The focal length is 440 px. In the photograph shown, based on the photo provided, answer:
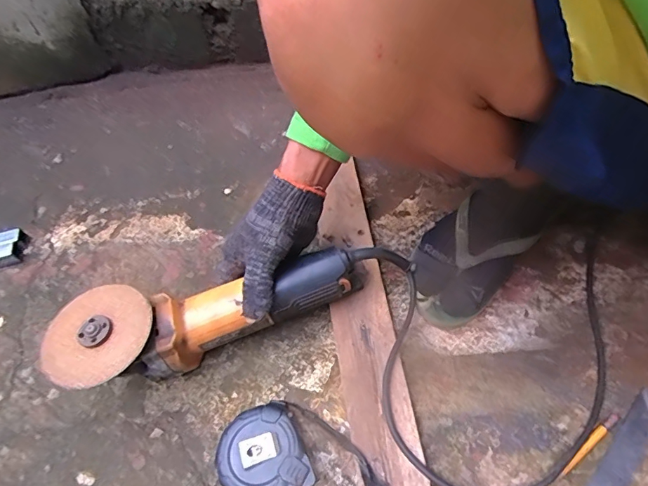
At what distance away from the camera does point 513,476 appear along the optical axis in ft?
1.26

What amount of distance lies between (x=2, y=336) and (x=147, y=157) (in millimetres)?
292

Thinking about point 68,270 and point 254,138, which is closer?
point 68,270

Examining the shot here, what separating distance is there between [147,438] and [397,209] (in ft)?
1.23

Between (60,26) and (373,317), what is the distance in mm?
638

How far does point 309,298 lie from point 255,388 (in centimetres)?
10.9

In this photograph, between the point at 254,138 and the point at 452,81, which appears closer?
the point at 452,81

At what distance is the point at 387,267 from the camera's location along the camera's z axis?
518mm

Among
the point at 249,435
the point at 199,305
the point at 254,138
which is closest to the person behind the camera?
the point at 249,435

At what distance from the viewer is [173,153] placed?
67.3cm

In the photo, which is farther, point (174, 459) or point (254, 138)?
point (254, 138)

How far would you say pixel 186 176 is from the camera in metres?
0.64

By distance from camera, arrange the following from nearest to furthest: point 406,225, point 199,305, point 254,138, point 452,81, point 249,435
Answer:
point 452,81 < point 249,435 < point 199,305 < point 406,225 < point 254,138

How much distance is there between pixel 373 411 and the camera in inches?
16.36

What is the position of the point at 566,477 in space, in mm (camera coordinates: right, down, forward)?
(214, 208, 375)

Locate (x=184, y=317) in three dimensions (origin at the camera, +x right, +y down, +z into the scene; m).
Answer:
(-0.133, 0.072, 0.442)

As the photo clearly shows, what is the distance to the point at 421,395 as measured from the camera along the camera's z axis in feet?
1.42

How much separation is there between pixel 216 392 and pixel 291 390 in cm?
7.7

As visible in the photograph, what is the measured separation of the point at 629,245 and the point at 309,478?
435mm

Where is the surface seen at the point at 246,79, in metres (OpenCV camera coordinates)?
(-0.126, -0.271, 0.751)

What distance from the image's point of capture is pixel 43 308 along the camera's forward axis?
21.65 inches

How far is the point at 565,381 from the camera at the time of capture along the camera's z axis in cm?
41.9

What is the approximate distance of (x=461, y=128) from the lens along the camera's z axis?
0.714ft
